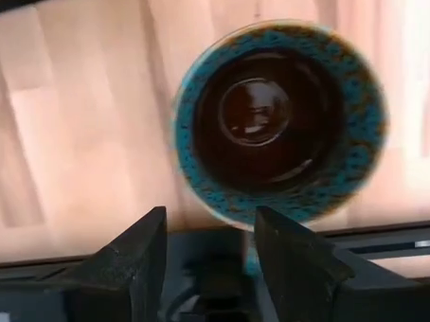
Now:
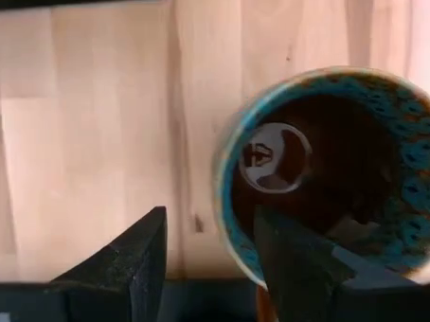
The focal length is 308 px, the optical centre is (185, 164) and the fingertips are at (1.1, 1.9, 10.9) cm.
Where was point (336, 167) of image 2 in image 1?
[307, 112]
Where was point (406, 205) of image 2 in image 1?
[351, 138]
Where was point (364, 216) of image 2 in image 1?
[323, 155]
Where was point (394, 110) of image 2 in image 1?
[323, 53]
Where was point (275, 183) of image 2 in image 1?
[260, 136]
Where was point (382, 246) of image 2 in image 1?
[331, 179]
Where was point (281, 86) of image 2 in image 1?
[211, 47]
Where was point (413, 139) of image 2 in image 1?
[345, 78]
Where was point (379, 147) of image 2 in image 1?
[329, 88]
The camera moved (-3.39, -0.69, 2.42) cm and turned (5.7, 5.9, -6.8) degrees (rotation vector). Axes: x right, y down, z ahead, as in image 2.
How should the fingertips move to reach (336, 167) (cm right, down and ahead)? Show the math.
In image 1: (307, 112)
Lens distortion: small
Corrected for the turn = (307, 112) rotated by (-5.7, -5.9, 6.8) degrees = (274, 157)
Parallax in x = 274 − 336 = -62 px
Pixels from centre = 274 − 185 = 89 px
Depth = (focal length × move right − pixels from centre × move ahead) / parallax = (308 × (-3.39) − 89 × 2.42) / (-62) = (-1044.12 − 215.38) / (-62) = -1259.5 / (-62) = 20.3 cm
Right of the camera = (x − centre x) × depth / focal length = (336 − 185) × 20.3 / 308 = 10.0 cm
Down from the camera = (y − centre y) × depth / focal length = (167 − 164) × 20.3 / 308 = 0.2 cm
Offset = (right, down, depth) − fingertips = (10.0, 0.2, 20.3) − (1.1, 1.9, 10.9) = (8.9, -1.7, 9.4) cm
Is that point where the fingertips would close? no
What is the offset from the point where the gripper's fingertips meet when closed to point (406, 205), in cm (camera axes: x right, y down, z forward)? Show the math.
In image 1: (351, 138)
Lens distortion: small
Corrected for the turn = (351, 138) rotated by (-5.7, -5.9, 6.8) degrees = (312, 186)
Parallax in x = 312 − 406 = -94 px
Pixels from centre = 312 − 185 = 127 px
Depth = (focal length × move right − pixels from centre × move ahead) / parallax = (308 × (-3.39) − 127 × 2.42) / (-94) = (-1044.12 − 307.34) / (-94) = -1351.46 / (-94) = 14.4 cm
Right of the camera ≈ 10.5 cm
Down from the camera ≈ 1.9 cm
Offset = (right, down, depth) − fingertips = (10.5, 1.9, 14.4) − (1.1, 1.9, 10.9) = (9.4, 0.0, 3.5) cm
Is that point where the fingertips would close? no
